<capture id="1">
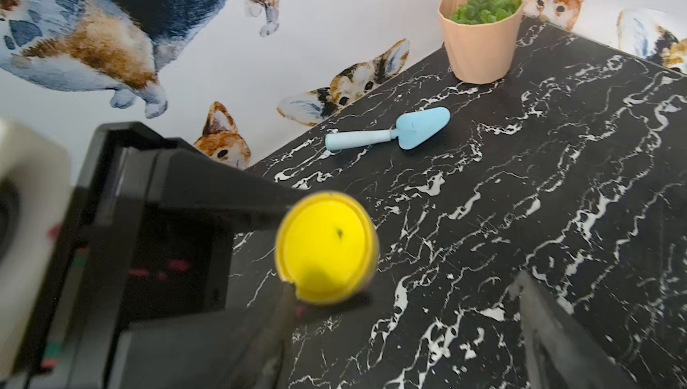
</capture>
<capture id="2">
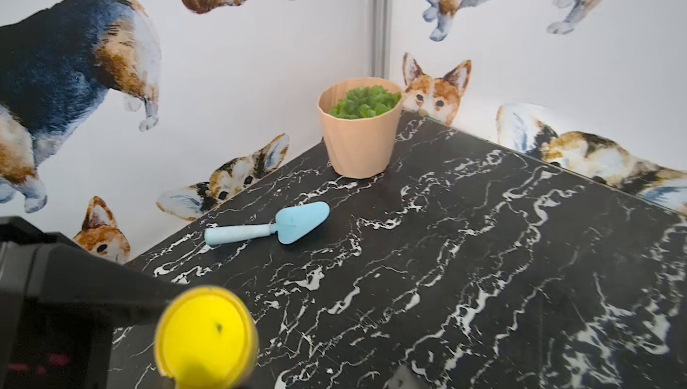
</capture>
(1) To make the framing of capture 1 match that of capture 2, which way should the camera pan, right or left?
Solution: Right.
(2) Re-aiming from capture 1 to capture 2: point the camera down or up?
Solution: Up.
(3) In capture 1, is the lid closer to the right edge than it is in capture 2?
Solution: Yes.
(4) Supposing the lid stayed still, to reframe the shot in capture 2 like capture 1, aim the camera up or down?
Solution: Down.
